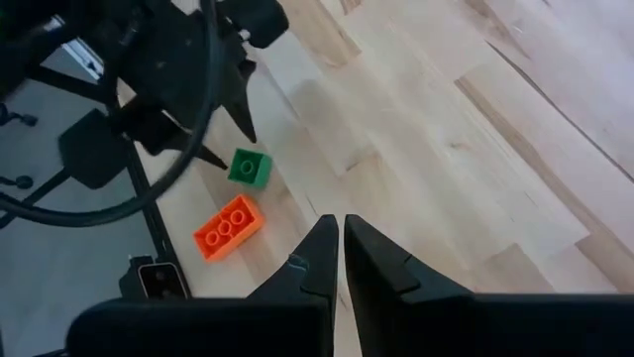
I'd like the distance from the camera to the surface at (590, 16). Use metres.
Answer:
approximately 0.261 metres
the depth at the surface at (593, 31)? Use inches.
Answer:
approximately 10.2 inches
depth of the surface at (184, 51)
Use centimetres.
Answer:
approximately 19.5 centimetres
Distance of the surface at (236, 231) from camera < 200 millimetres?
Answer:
no
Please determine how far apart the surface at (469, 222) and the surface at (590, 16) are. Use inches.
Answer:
approximately 7.7 inches
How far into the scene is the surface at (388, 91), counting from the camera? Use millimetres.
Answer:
approximately 303 millimetres
